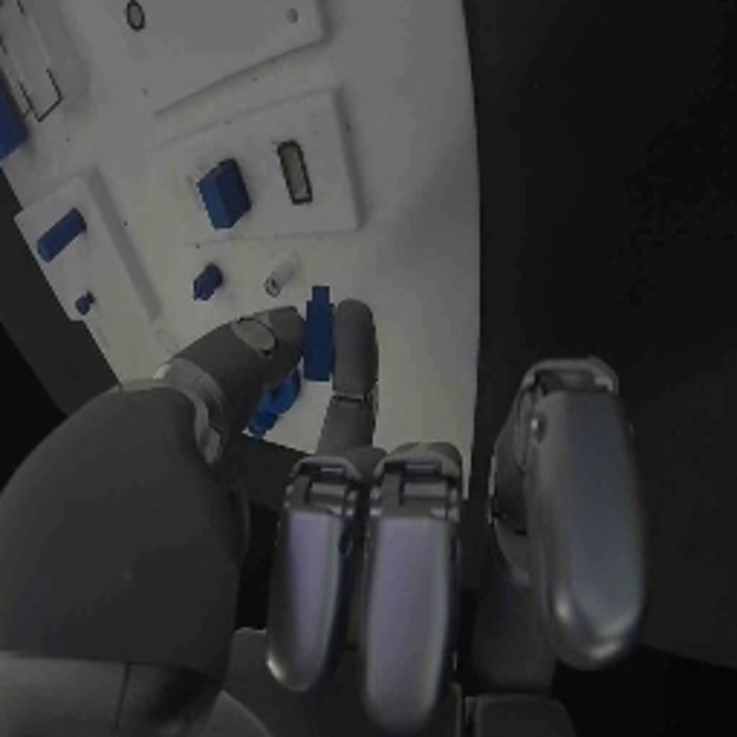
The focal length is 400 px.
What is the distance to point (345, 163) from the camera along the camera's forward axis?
0.525 feet

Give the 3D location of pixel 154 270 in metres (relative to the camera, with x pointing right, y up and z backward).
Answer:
(-0.154, 0.062, -0.256)

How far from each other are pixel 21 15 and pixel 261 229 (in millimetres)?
183

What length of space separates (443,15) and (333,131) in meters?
0.06

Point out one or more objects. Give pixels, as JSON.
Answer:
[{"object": "peg", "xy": [316, 333]}]

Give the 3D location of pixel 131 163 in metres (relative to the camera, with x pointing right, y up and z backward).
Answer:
(-0.142, 0.109, -0.203)

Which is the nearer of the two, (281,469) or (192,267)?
(192,267)

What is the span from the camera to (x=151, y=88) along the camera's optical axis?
0.16 meters

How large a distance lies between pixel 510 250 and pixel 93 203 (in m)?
0.26

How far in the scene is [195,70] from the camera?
0.15m

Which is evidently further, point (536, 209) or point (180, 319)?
point (180, 319)

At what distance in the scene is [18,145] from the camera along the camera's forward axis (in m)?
0.20

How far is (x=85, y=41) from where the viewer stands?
0.16 meters

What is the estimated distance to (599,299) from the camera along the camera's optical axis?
6.58 inches

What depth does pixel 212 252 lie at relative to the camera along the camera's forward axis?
0.23 metres

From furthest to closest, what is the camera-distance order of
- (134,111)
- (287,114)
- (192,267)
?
(192,267), (134,111), (287,114)

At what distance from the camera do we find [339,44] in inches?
5.45

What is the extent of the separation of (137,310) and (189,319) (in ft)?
0.15
